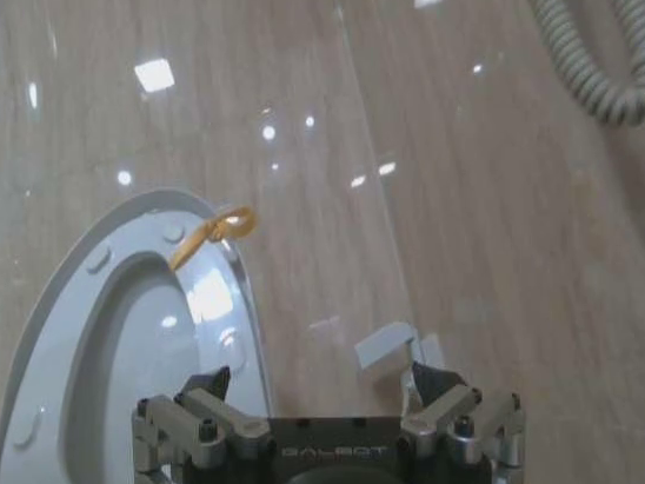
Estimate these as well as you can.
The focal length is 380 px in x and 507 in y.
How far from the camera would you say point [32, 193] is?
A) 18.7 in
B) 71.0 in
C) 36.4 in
C
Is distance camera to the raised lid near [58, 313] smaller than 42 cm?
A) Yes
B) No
B
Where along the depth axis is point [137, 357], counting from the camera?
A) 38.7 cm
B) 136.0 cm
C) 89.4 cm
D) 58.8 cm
D
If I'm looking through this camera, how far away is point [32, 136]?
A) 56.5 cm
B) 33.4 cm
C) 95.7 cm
C
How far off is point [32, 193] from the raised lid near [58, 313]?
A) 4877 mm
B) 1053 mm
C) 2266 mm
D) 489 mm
D
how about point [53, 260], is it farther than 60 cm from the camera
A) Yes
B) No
A
